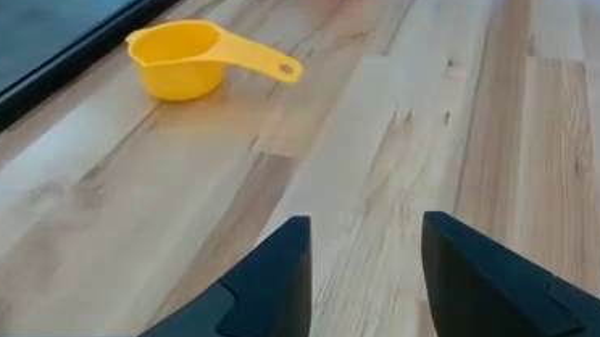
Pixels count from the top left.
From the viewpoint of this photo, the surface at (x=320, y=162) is 34.4 cm away.
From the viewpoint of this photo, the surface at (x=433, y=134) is 35.7 cm away.
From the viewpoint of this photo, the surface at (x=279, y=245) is 9.0 cm away.
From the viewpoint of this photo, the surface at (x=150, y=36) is 41.6 cm away.
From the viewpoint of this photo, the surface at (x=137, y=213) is 32.1 cm away.
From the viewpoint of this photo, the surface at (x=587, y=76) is 39.9 cm away.
